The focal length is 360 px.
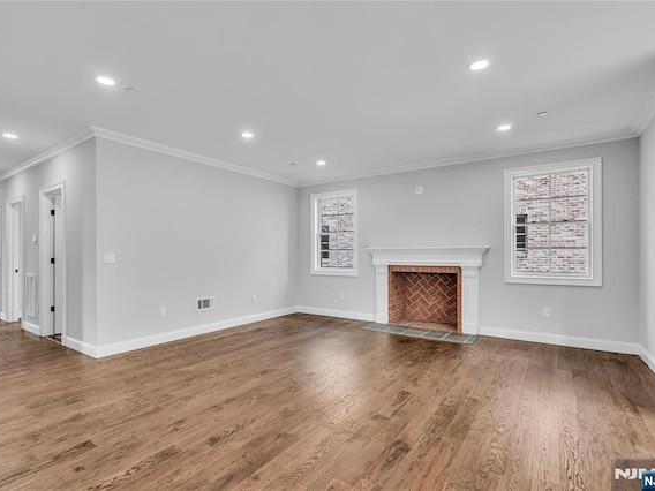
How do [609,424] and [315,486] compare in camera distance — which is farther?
[609,424]

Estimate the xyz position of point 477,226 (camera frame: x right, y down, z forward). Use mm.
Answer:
(2242, -285, 5403)

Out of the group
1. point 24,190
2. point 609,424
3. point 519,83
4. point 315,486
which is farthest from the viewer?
point 24,190

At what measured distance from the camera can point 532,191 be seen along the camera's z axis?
16.8 feet

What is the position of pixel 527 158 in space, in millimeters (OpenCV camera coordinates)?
(2782, -1214, 5062)

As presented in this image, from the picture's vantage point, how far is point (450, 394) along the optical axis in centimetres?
310

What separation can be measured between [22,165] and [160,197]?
110 inches

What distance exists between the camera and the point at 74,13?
6.81 ft

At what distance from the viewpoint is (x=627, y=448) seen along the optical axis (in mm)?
2285

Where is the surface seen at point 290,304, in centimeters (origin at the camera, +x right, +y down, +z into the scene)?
(-76, 119, 710)

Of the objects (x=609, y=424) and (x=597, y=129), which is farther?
(x=597, y=129)

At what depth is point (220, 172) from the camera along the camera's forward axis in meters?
5.63

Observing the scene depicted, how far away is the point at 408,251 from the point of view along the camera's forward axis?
5872mm

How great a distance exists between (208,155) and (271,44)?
10.2ft

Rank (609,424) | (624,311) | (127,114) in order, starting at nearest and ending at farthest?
(609,424) < (127,114) < (624,311)

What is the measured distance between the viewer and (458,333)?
5.32 m

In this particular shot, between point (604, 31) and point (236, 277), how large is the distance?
17.0 ft

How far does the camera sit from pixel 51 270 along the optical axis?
511 cm

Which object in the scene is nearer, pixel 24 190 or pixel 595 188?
pixel 595 188

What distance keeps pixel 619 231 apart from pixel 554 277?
35.4 inches

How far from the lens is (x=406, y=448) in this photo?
2237mm

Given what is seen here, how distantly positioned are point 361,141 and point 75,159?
366 cm

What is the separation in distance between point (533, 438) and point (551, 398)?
33.8 inches
